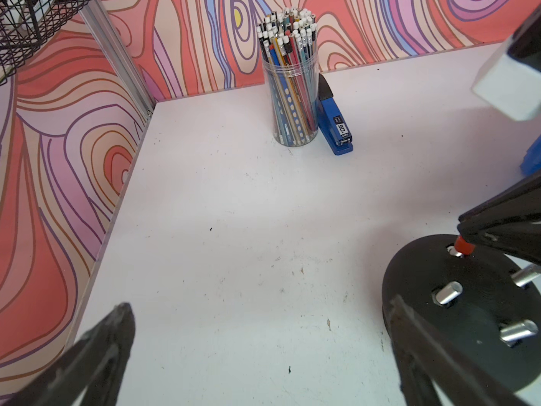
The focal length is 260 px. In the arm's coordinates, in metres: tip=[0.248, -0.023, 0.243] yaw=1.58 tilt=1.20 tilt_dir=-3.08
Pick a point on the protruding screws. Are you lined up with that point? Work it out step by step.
Protruding screws: pixel (449, 293)
Spot straight below the gripper: (290, 380)
Gap right in the image ≈ 0.129 m
Gap up in the image ≈ 0.040 m
Image right, in the arm's axes = (cos(yaw), sin(yaw)) = (cos(1.58), sin(1.58)) = (-0.009, 1.000)
Image up, in the arm's axes = (-sin(yaw), cos(yaw)) = (-1.000, -0.009)
Move = gap right × image right + gap up × image up = 0.129 × (-0.009, 1.000) + 0.040 × (-1.000, -0.009) = (-0.041, 0.129) m
New position = tip + move = (0.248, -0.023) + (-0.041, 0.129) = (0.207, 0.106) m
Distance to move = √((-0.041)² + 0.129²) = 0.135 m
Lined up (within 0.02 m)? 0.135 ≥ 0.02, so no
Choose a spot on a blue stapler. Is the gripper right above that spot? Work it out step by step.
Blue stapler: pixel (333, 121)
Spot straight below the gripper: (290, 380)
Gap right in the image ≈ 0.101 m
Gap up in the image ≈ 0.319 m
Image right, in the arm's axes = (cos(yaw), sin(yaw)) = (cos(1.58), sin(1.58)) = (-0.009, 1.000)
Image up, in the arm's axes = (-sin(yaw), cos(yaw)) = (-1.000, -0.009)
Move = gap right × image right + gap up × image up = 0.101 × (-0.009, 1.000) + 0.319 × (-1.000, -0.009) = (-0.320, 0.098) m
New position = tip + move = (0.248, -0.023) + (-0.320, 0.098) = (-0.072, 0.075) m
Distance to move = √((-0.320)² + 0.098²) = 0.335 m
Lined up (within 0.02 m)? 0.335 ≥ 0.02, so no
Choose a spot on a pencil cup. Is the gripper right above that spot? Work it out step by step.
Pencil cup: pixel (291, 77)
Spot straight below the gripper: (290, 380)
Gap right in the image ≈ 0.035 m
Gap up in the image ≈ 0.313 m
Image right, in the arm's axes = (cos(yaw), sin(yaw)) = (cos(1.58), sin(1.58)) = (-0.009, 1.000)
Image up, in the arm's axes = (-sin(yaw), cos(yaw)) = (-1.000, -0.009)
Move = gap right × image right + gap up × image up = 0.035 × (-0.009, 1.000) + 0.313 × (-1.000, -0.009) = (-0.313, 0.032) m
New position = tip + move = (0.248, -0.023) + (-0.313, 0.032) = (-0.065, 0.009) m
Distance to move = √((-0.313)² + 0.032²) = 0.315 m
Lined up (within 0.02 m)? 0.315 ≥ 0.02, so no
